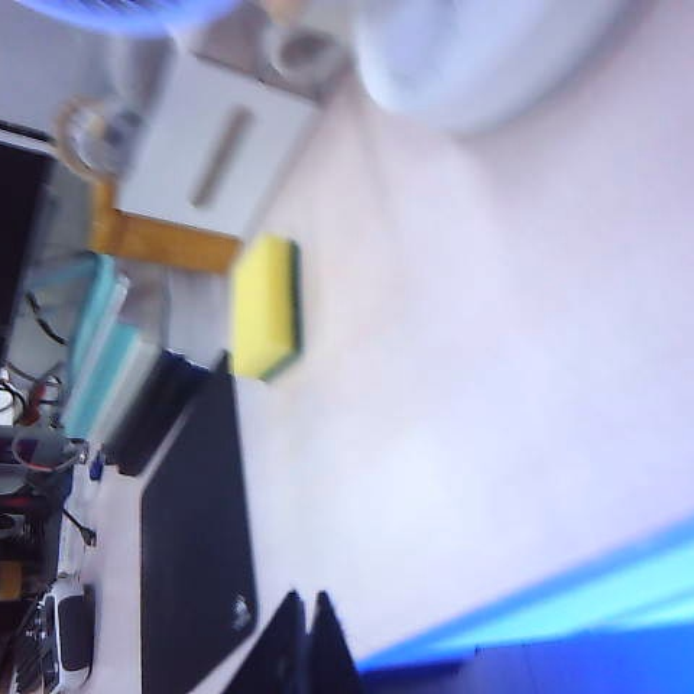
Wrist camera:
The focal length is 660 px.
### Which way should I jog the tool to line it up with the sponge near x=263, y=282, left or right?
left

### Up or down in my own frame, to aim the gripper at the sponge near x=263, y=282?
down

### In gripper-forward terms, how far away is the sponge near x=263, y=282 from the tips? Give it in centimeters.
40.6 centimeters

